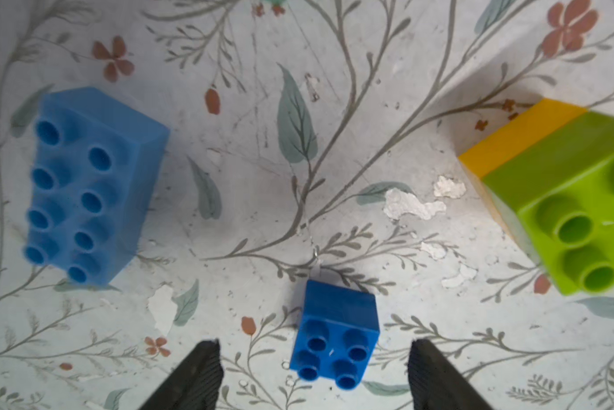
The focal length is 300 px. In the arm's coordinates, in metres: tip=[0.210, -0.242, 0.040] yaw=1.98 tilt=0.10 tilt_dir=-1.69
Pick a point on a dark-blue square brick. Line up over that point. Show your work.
Dark-blue square brick: at (335, 338)
Going straight down, the gripper lands at: (328, 291)
Error right in the image ≈ 0.003 m
Error up in the image ≈ -0.014 m
Image right, in the arm's axes = (cos(yaw), sin(yaw)) = (cos(1.98), sin(1.98)) = (-0.398, 0.917)
Image up, in the arm's axes = (-sin(yaw), cos(yaw)) = (-0.917, -0.398)
Move = error right * image right + error up * image up = 0.003 * (-0.398, 0.917) + (-0.014) * (-0.917, -0.398) = (0.012, 0.008) m
New position = tip + move = (0.210, -0.242) + (0.012, 0.008) = (0.222, -0.234) m
Distance to move = sqrt(0.012^2 + 0.008^2) = 0.014 m
Already lined up (within 0.02 m)? 0.014 < 0.02, so yes
